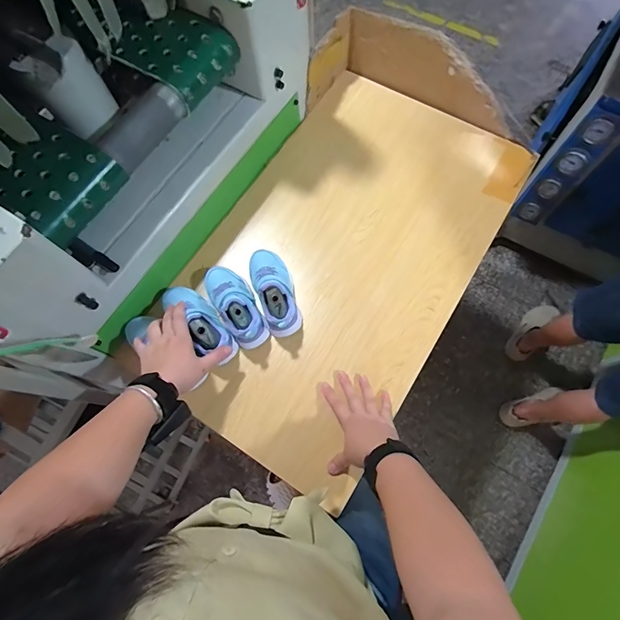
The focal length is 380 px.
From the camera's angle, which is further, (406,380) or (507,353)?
(507,353)

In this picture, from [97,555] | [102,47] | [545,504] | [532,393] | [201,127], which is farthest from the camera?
[532,393]

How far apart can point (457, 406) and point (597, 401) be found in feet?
1.474

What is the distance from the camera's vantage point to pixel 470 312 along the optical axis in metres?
1.439

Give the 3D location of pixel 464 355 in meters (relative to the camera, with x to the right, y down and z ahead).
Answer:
(0.559, 0.165, 1.382)

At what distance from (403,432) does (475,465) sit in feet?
0.869

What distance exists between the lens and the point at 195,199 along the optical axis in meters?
0.666

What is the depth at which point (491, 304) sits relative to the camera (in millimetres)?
1465

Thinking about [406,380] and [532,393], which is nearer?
[406,380]

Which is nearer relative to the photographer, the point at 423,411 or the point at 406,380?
the point at 406,380

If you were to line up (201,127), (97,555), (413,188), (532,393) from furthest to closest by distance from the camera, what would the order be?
1. (532,393)
2. (413,188)
3. (201,127)
4. (97,555)

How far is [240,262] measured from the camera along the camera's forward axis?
28.87 inches

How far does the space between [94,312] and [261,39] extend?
1.665 ft

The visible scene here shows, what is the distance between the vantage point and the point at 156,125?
1.852 ft

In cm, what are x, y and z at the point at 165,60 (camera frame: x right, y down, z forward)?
(-22.6, -38.8, 59.6)

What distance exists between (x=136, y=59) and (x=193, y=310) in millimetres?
397

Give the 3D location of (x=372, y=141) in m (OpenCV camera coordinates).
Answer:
(0.134, -0.362, 0.821)

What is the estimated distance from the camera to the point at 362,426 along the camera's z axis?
1.921 ft

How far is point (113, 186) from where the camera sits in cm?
55.9

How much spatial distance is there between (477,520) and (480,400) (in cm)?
39.1

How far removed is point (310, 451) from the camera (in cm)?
62.7

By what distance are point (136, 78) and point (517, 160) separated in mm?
749

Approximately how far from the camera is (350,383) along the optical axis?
648mm
